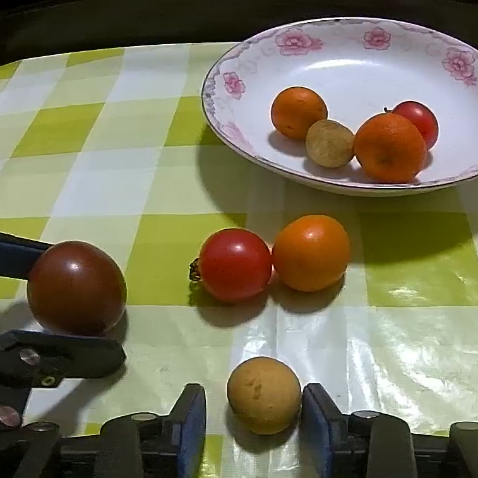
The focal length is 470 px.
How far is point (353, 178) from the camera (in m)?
0.23
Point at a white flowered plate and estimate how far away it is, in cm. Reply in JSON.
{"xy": [363, 64], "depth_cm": 28.7}
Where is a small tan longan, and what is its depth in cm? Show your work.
Location: (328, 141)
Opposite edges: (305, 143), (353, 144)
Apparent size = √((353 − 305)² + (144 − 143)²) = 48 px
True size ≈ 2.3 cm
Depth = focal length × true size ÷ apparent size = 470 × 2.3 ÷ 48 = 22.5 cm
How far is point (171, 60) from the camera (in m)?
0.32
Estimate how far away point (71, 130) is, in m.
0.28
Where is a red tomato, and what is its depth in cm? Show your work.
Location: (233, 269)
Opposite edges: (201, 247), (267, 283)
Apparent size = √((267 − 201)² + (283 − 247)²) = 75 px
True size ≈ 3.0 cm
Depth = focal length × true size ÷ apparent size = 470 × 3.0 ÷ 75 = 18.8 cm
